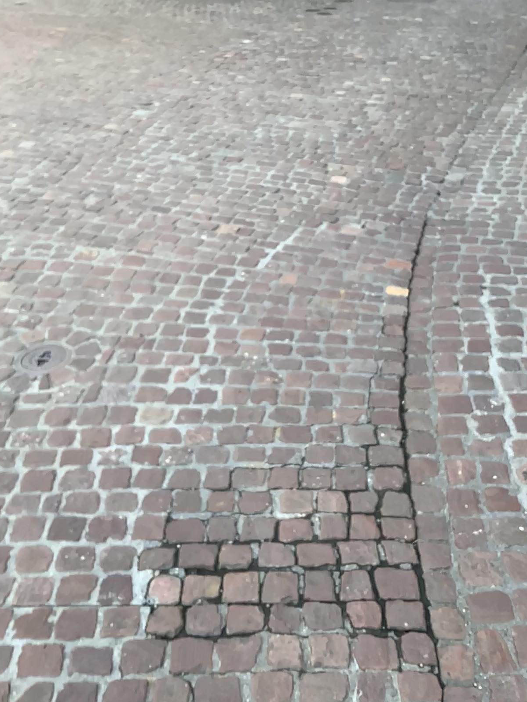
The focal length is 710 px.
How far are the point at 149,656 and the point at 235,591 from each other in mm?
252

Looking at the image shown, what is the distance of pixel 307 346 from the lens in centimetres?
268

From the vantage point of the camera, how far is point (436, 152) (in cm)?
450

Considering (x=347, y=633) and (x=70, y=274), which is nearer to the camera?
(x=347, y=633)

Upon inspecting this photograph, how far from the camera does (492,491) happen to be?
2008mm

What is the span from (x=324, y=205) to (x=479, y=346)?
4.95 feet

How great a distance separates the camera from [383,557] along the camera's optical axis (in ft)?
6.06

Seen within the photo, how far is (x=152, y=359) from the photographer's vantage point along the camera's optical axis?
8.62 ft

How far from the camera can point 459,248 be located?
3350 mm

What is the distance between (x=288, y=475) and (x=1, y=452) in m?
0.89

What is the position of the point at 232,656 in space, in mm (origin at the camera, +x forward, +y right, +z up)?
(1631, -70, -684)

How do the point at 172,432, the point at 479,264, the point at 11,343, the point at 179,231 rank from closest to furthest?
the point at 172,432 → the point at 11,343 → the point at 479,264 → the point at 179,231

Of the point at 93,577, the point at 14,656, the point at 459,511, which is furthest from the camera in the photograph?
the point at 459,511

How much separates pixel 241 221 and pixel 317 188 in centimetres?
63

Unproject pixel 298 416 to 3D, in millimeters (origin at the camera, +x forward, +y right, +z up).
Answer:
(2342, 114, -213)

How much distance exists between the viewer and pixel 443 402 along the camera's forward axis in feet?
7.77

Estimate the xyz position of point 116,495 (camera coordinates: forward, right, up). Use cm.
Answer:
(207, -42, -41)

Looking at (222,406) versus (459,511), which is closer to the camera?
(459,511)

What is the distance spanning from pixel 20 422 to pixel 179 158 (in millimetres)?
2562

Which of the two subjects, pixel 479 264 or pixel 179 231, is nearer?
pixel 479 264

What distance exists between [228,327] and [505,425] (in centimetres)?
112

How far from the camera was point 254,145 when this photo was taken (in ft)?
15.3

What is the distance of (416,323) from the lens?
9.17 feet
